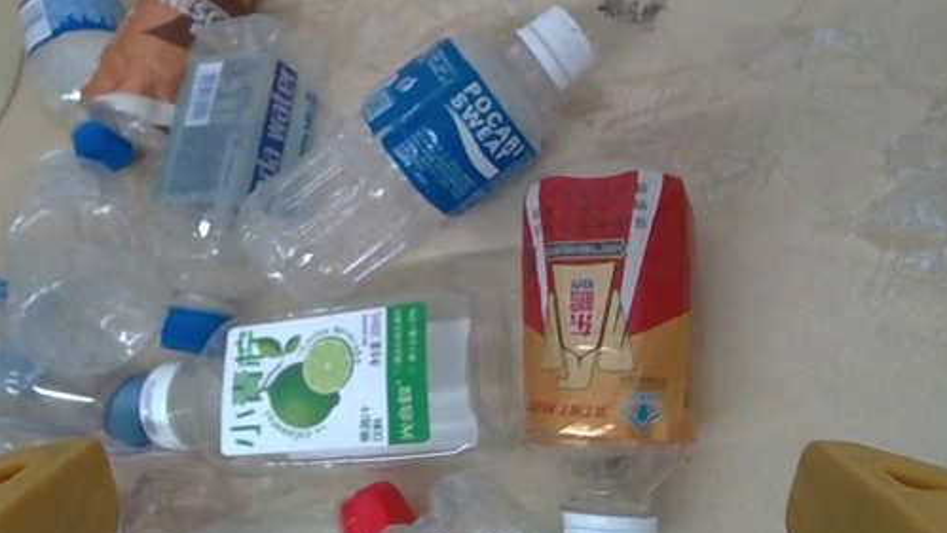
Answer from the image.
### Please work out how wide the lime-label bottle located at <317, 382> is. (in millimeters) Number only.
56

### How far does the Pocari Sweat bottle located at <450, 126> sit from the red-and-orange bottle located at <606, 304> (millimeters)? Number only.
91

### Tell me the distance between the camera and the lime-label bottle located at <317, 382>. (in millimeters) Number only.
292

